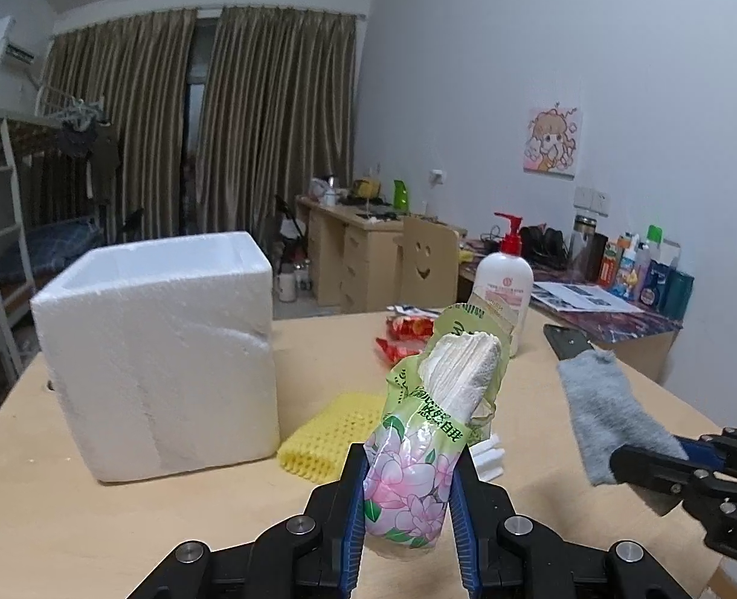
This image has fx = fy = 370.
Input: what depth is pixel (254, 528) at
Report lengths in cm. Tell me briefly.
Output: The picture puts pixel (254, 528) at a depth of 21.5 centimeters.
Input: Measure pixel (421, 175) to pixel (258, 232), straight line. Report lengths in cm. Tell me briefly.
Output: The distance separating pixel (421, 175) and pixel (258, 232) is roughly 174.0 centimeters.
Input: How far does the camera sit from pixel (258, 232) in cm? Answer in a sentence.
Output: From where the picture was taken, pixel (258, 232) is about 339.5 centimeters away.
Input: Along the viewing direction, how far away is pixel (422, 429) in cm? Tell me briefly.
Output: Pixel (422, 429) is at a depth of 10.2 centimeters.
